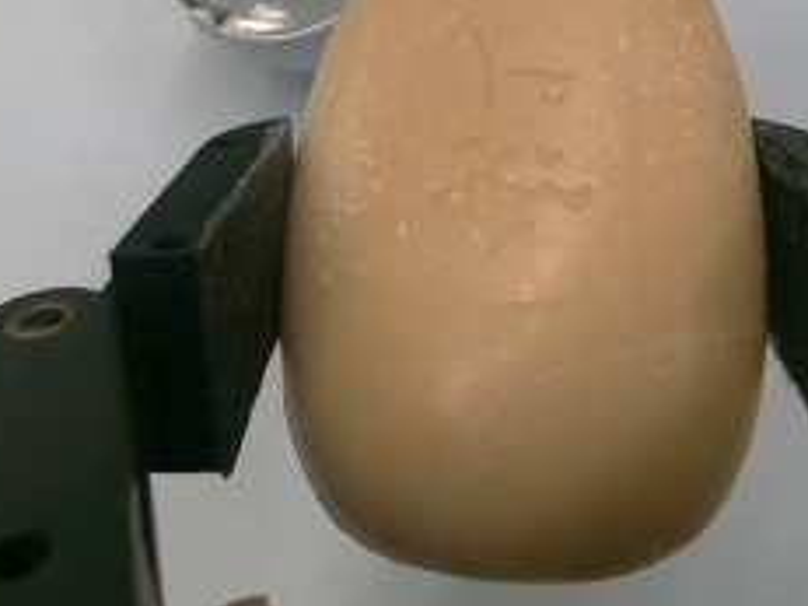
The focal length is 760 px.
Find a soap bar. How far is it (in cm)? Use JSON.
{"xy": [522, 331], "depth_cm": 7.9}
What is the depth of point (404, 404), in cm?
8.0
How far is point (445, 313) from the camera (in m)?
0.081
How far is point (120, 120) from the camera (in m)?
0.257
